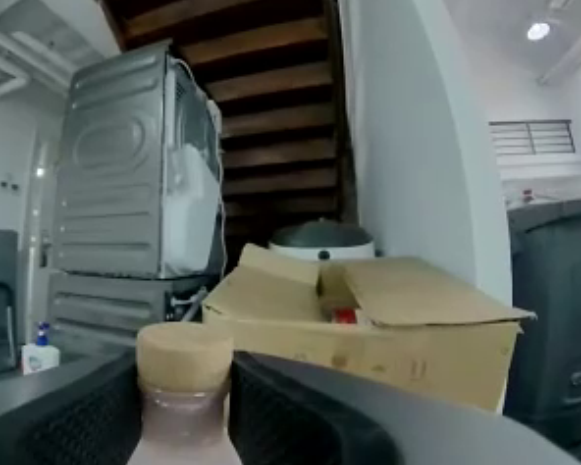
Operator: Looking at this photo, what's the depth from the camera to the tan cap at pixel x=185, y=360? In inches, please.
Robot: About 3.5 in.
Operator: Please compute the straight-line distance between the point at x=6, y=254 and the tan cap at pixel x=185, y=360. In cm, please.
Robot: They're about 244.5 cm apart.
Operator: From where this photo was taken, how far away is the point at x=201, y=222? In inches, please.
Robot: It's roughly 39.5 in from the lens.
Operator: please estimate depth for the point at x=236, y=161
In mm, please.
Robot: It's roughly 2176 mm from the lens.
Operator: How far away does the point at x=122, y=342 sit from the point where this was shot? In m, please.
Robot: About 0.786 m from the camera.
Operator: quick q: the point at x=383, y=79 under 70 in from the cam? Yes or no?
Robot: yes
